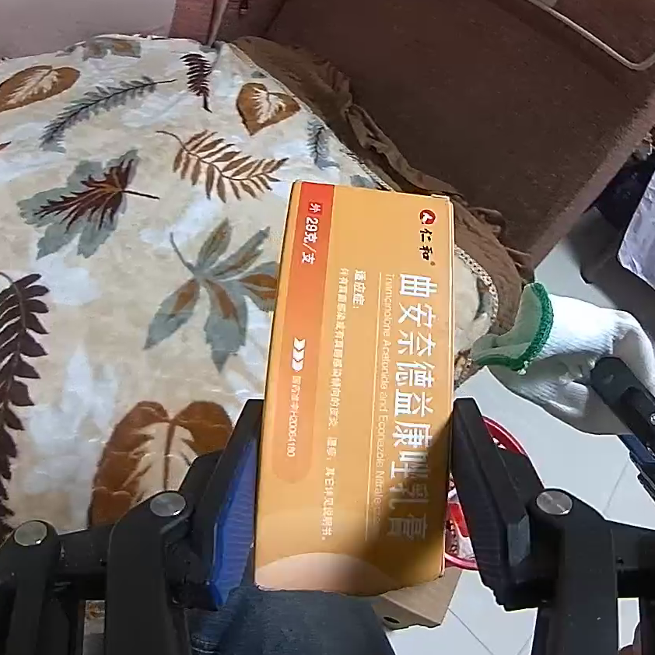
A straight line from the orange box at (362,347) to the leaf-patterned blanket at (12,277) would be 0.37 m long.
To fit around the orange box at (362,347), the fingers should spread 0.04 m.
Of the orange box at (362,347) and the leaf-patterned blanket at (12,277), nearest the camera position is the orange box.
